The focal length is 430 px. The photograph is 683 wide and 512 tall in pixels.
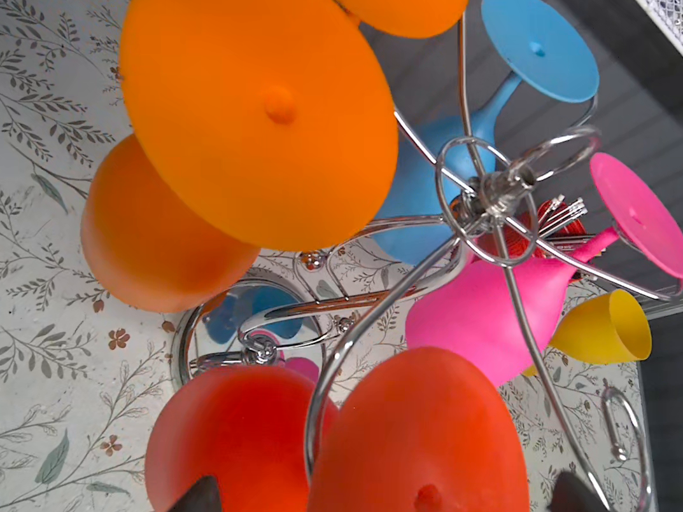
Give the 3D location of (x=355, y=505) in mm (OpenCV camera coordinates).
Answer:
(4, 55, 102)

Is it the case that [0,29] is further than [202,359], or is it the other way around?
[0,29]

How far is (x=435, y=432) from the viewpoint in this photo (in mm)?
115

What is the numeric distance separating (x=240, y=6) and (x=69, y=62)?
0.423 meters

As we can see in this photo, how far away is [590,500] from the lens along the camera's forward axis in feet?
0.255

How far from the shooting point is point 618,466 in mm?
641

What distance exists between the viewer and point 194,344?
412mm

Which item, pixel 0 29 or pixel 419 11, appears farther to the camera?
pixel 0 29

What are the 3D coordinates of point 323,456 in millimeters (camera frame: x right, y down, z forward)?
(-4, 46, 106)

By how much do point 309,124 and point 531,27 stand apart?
0.177 metres

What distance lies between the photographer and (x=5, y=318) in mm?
360

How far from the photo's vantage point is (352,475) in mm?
104

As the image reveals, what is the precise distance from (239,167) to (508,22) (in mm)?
187

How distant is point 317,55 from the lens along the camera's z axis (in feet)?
0.410

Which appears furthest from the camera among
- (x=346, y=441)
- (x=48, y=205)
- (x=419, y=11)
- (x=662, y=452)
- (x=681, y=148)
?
(x=662, y=452)

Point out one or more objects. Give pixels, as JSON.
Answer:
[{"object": "red glass", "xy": [418, 500]}, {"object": "orange glass", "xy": [259, 96]}]

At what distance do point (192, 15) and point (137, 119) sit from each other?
31 millimetres

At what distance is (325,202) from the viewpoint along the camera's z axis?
0.117m
